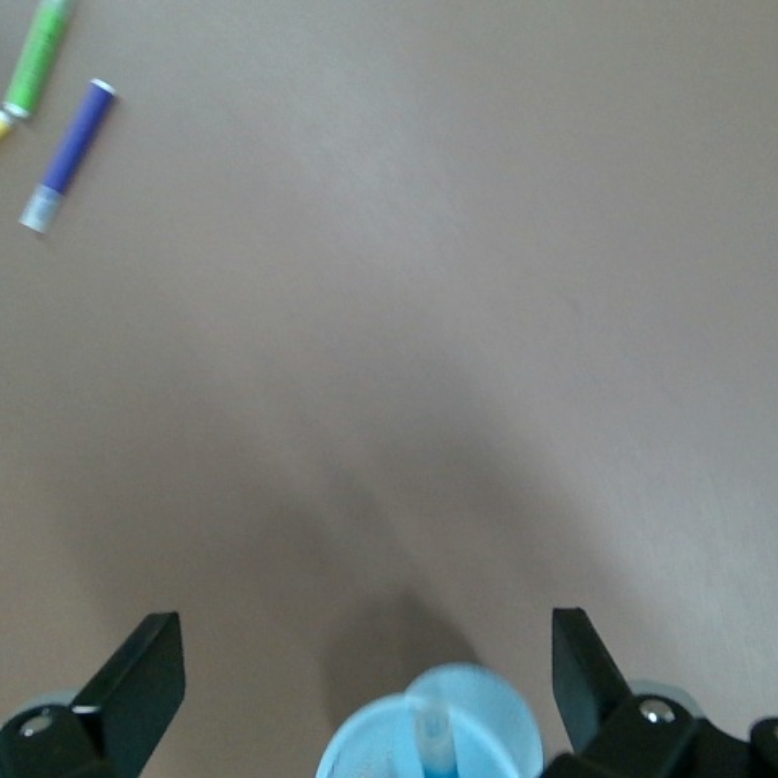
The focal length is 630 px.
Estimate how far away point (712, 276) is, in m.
0.345
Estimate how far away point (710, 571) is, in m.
0.314
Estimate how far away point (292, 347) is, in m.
0.411
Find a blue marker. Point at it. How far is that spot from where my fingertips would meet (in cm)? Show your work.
Where the fingertips would meet: at (367, 620), depth ≈ 16.4 cm
Blue marker: at (46, 198), depth ≈ 49.5 cm
Ahead = object depth - fingertip depth = 49.5 - 16.4 = 33.1 cm
Right of the fingertips ≈ -27.8 cm
Down from the fingertips ≈ -21.4 cm
Total distance = √(ahead² + right² + down²) = √(33.1² + (-27.8)² + (-21.4)²) = 48.2 cm
